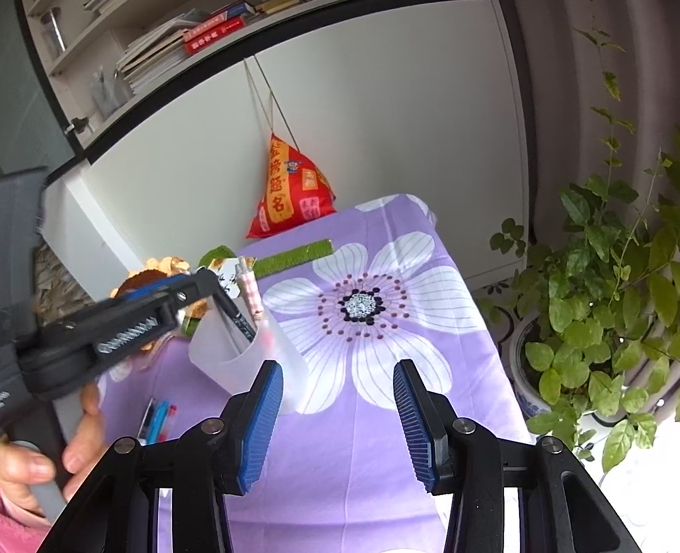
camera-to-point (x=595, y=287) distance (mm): 331
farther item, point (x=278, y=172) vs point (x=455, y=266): point (x=278, y=172)
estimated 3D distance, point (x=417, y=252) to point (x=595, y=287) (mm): 281
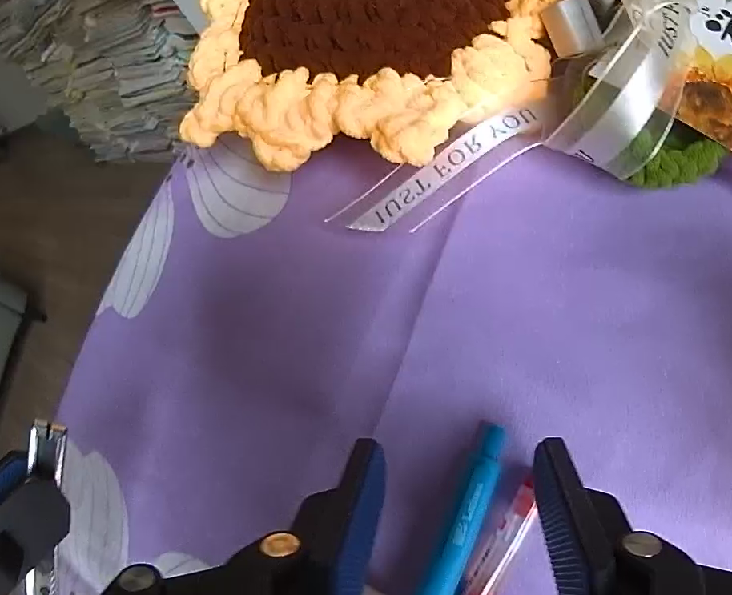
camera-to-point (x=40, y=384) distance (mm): 1136
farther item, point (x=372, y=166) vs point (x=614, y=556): point (x=372, y=166)
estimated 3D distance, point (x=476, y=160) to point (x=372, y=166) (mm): 58
